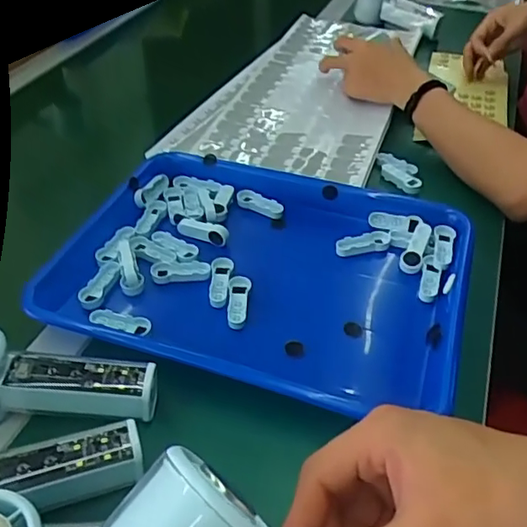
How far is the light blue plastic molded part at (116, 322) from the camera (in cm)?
44.5
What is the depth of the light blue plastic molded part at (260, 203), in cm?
56.9
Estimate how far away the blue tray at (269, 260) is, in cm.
48.7
